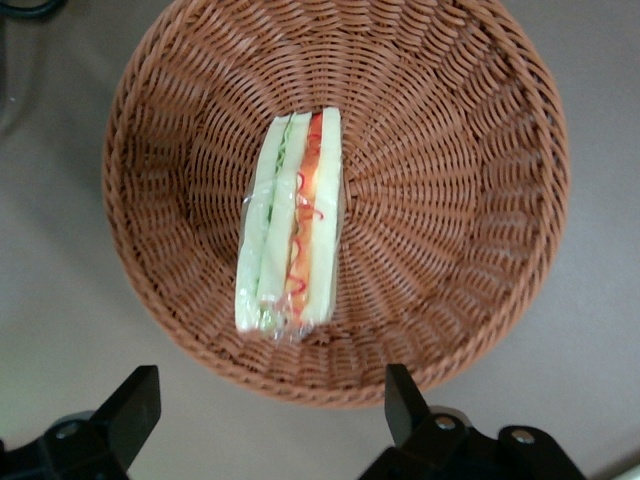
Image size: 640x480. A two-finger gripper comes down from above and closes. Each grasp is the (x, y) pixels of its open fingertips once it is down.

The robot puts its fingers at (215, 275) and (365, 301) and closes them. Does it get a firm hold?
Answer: Yes

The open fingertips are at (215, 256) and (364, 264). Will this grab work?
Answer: Yes

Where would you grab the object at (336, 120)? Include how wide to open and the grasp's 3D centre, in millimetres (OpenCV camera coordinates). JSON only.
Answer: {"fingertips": [[208, 250], [370, 259]], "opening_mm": 90, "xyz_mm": [-19, 5, 211]}

